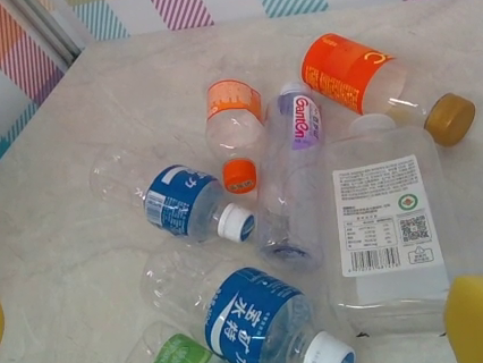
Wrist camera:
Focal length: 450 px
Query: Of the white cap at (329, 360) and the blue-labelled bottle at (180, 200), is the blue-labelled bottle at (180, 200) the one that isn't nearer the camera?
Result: Yes.
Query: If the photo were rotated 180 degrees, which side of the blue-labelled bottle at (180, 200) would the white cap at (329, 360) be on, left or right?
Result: Left.
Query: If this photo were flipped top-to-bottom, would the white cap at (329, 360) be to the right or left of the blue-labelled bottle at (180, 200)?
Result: Right.
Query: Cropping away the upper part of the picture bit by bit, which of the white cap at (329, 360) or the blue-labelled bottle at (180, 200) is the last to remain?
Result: The white cap.
